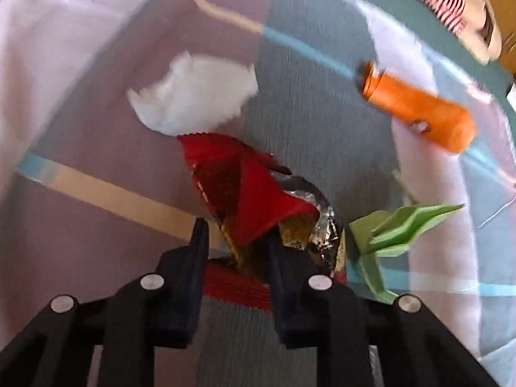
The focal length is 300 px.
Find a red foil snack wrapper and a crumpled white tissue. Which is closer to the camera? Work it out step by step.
Red foil snack wrapper: pixel (247, 200), depth ≈ 10.2 cm
Crumpled white tissue: pixel (194, 94), depth ≈ 15.8 cm
Compare the depths: 10.2 < 15.8
Answer: red foil snack wrapper
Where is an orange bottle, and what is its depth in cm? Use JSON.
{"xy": [420, 106], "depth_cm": 25.9}
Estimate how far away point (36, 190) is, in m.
0.133
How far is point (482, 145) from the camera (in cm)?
35.3
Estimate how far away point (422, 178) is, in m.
0.249
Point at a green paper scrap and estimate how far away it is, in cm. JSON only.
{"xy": [396, 234], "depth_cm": 14.8}
